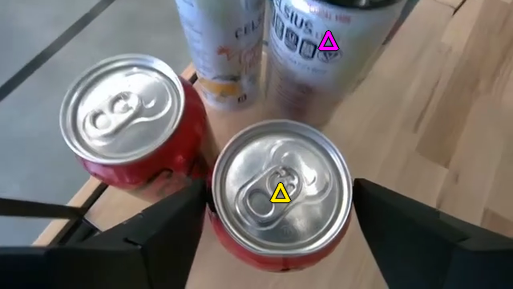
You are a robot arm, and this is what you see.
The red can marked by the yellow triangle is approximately 5.0 centimeters in width.
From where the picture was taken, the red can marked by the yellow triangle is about 8.9 centimeters away.
